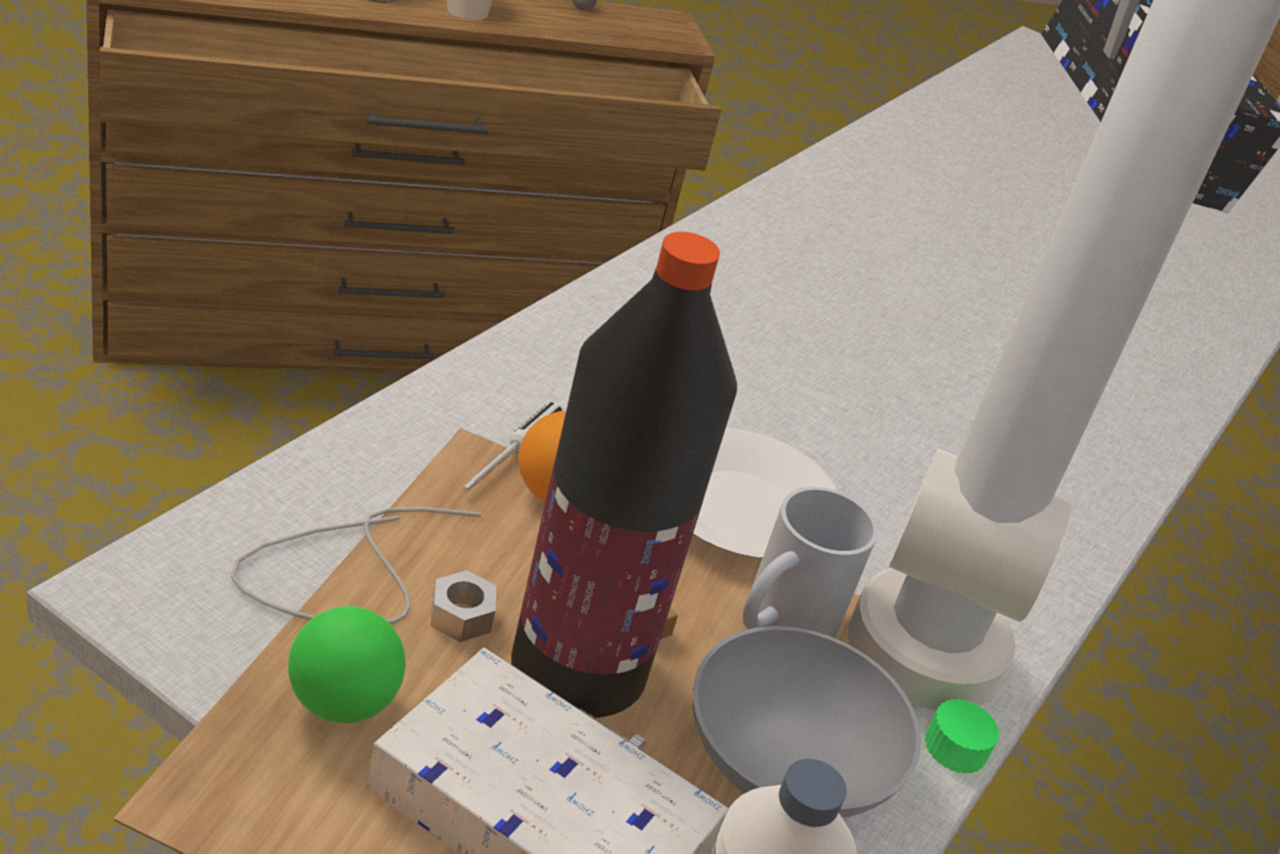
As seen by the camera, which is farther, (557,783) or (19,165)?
(19,165)

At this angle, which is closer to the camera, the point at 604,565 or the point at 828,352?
the point at 604,565

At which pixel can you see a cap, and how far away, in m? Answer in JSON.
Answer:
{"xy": [961, 736], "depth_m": 0.925}

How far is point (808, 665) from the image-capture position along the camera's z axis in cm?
94.3

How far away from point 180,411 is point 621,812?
1.672 m

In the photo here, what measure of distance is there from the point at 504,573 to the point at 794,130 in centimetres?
276.3

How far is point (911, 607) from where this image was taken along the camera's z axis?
961mm

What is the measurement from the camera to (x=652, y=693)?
36.50 inches

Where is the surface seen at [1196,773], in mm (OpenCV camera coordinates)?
(807, 503, 2141)

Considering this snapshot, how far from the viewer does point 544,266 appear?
240.6 cm

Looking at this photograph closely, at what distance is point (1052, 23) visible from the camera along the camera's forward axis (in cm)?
111.5

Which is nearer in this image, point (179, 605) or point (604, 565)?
point (604, 565)

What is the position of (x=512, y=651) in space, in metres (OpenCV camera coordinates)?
(-0.080, 0.140, 0.922)

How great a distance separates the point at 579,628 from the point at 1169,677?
169.7 centimetres

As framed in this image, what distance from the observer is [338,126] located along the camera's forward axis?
202.9 cm

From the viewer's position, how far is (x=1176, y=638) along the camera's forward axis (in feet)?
7.780

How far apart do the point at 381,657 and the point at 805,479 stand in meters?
0.401

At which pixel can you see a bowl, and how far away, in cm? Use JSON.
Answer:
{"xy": [804, 713], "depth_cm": 93.5}

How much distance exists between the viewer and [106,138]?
6.896 ft
